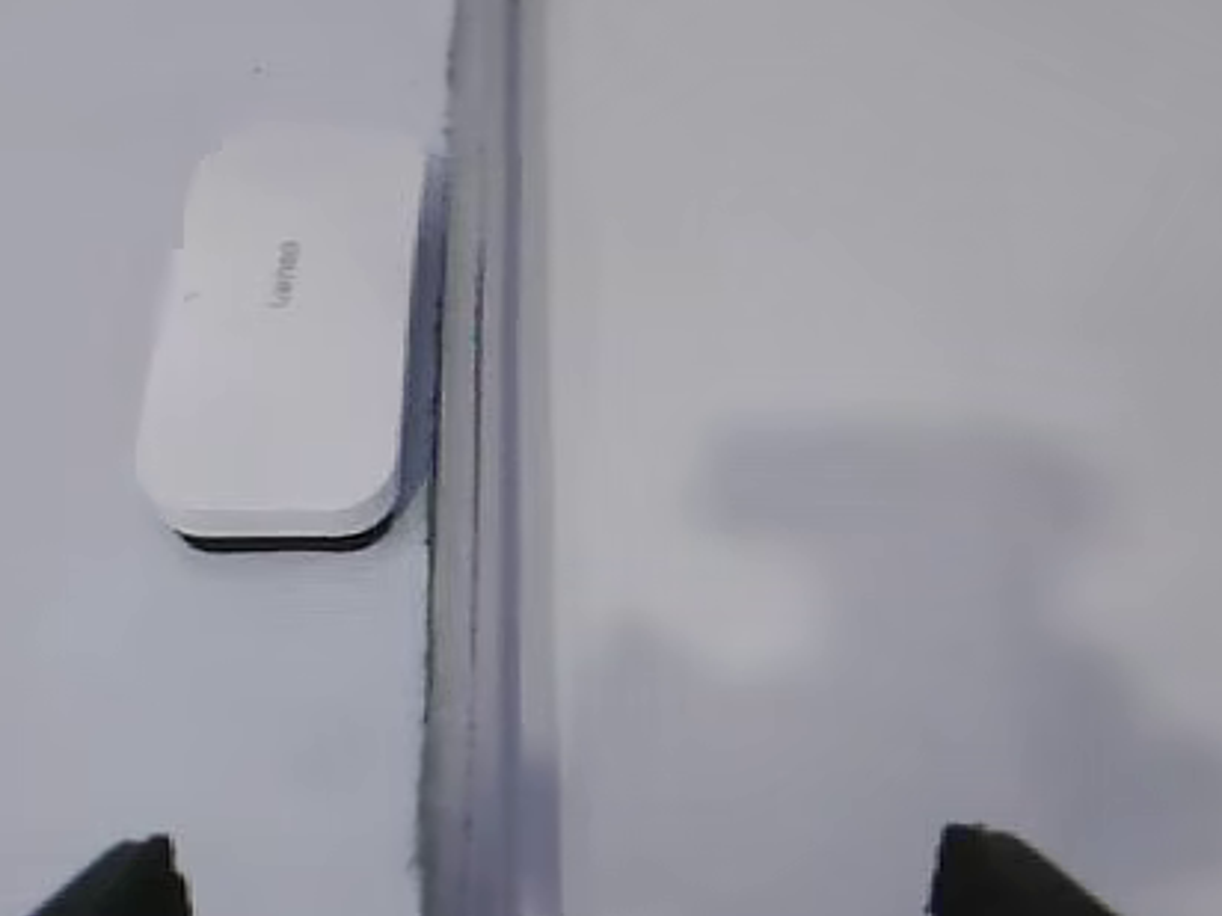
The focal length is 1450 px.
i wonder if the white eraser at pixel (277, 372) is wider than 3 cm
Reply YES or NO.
YES.
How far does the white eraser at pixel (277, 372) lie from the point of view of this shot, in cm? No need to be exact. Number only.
35
